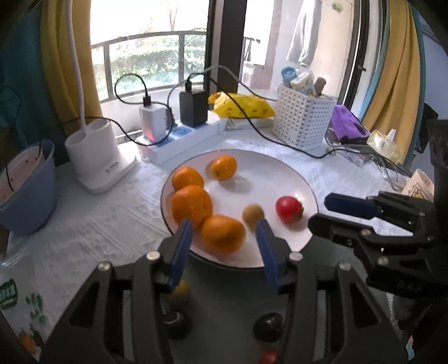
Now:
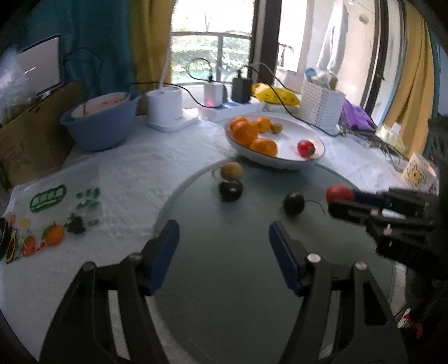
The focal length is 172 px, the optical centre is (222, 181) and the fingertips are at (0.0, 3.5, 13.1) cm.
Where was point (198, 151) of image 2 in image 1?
[131, 234]
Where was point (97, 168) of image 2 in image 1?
[32, 263]
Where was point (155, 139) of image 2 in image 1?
[83, 210]
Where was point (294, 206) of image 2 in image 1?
[268, 334]
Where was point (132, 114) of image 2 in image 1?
[51, 180]
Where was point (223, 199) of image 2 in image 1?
[170, 337]
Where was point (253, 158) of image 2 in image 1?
[207, 260]
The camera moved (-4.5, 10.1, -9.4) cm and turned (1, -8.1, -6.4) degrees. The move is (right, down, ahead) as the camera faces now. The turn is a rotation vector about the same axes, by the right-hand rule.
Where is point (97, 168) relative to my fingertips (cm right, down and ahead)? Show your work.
Match in image 1: (32, 263)
Lens distortion: too large to triangulate
Estimated depth ≈ 22.2 cm
Right of the camera ≈ -20.1 cm
Down from the camera ≈ -2.1 cm
Offset = (right, down, depth) - fingertips = (-20.1, -2.1, 22.2) - (0.0, 3.5, 13.1) = (-20.1, -5.6, 9.1) cm
Is that point where the fingertips would close? no
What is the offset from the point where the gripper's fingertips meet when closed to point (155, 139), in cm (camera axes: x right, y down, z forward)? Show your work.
Match in image 1: (83, 210)
Lens distortion: too large to triangulate
Estimated depth ≈ 29.4 cm
Right of the camera ≈ -12.4 cm
Down from the camera ≈ -7.7 cm
Offset = (right, down, depth) - fingertips = (-12.4, -7.7, 29.4) - (0.0, 3.5, 13.1) = (-12.4, -11.2, 16.3) cm
Is that point where the fingertips would close? no
